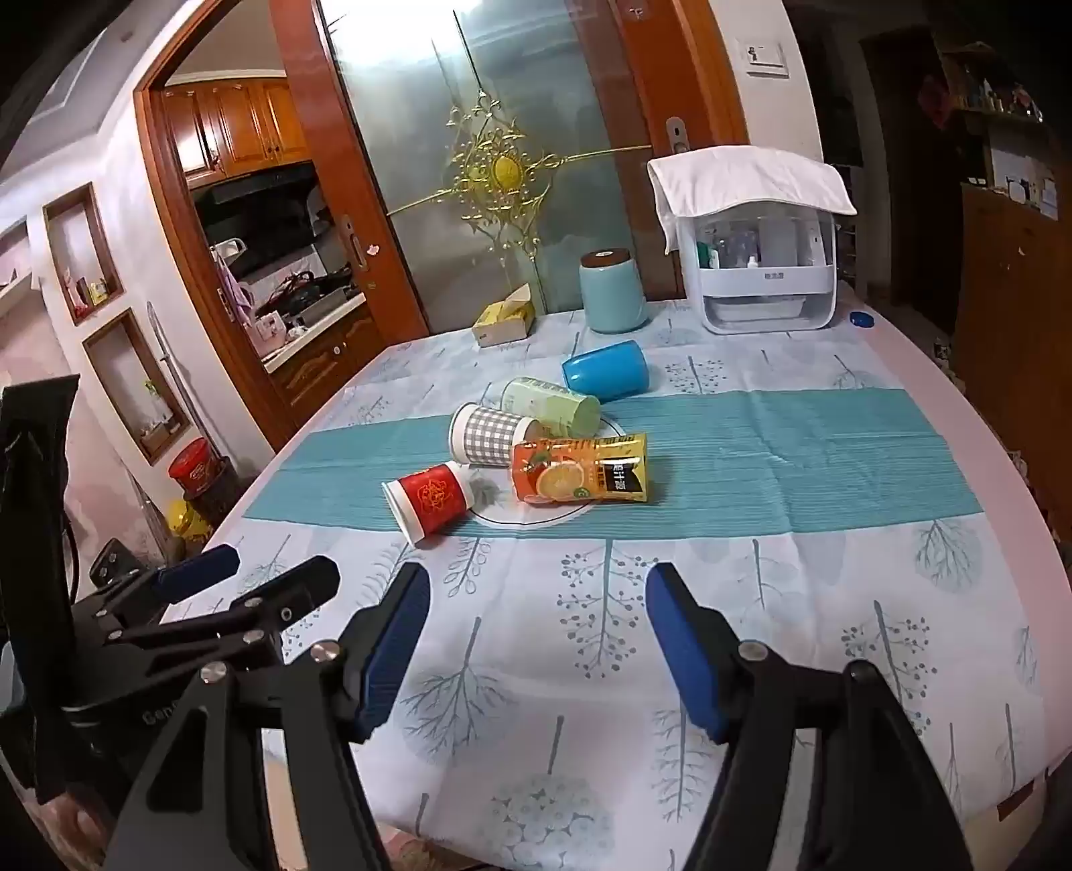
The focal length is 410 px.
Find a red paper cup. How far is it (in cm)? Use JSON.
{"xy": [433, 500], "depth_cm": 37.4}
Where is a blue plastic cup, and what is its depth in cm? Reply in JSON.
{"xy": [607, 372], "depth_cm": 49.7}
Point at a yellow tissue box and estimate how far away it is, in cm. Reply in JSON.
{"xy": [503, 319], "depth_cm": 74.9}
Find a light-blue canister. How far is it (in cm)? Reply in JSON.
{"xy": [612, 292], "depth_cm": 64.0}
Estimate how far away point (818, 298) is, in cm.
51.4
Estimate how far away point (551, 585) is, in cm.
33.3
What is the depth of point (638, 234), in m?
0.747
